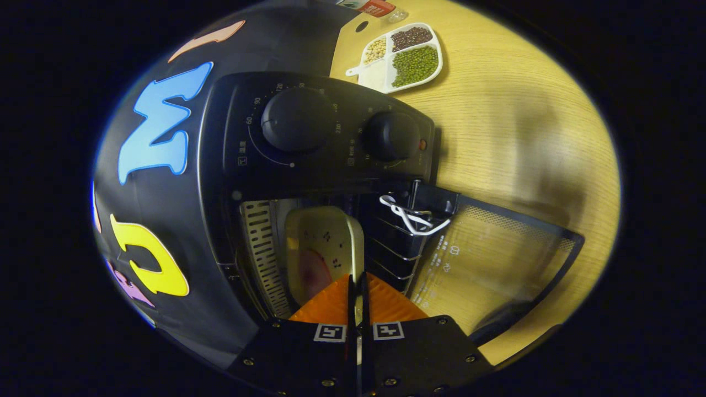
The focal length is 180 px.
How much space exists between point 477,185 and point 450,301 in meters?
0.152

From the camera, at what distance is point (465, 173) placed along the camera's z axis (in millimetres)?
142

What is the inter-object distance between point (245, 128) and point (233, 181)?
3.0 centimetres

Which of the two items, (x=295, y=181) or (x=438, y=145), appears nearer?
(x=295, y=181)

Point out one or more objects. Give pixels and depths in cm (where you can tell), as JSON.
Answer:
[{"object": "food", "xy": [314, 273]}, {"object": "open oven", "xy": [309, 138], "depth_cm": 7.5}]

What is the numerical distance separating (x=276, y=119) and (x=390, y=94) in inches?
8.20

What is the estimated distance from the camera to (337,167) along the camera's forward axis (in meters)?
0.102

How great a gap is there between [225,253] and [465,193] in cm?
19.7

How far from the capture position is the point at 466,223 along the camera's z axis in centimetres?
14.5

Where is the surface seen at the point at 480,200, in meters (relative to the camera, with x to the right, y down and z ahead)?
(0.114, -0.003, 0.129)

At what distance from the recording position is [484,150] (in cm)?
12.1

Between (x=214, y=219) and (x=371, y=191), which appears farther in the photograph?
(x=371, y=191)

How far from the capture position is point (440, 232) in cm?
17.0

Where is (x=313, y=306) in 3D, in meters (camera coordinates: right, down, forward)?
(-0.025, 0.073, 0.089)

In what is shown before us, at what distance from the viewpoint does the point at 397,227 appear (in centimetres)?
14.1

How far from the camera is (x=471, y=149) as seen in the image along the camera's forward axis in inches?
5.20

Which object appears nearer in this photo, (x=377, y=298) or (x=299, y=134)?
(x=299, y=134)

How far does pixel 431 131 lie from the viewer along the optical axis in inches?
5.58
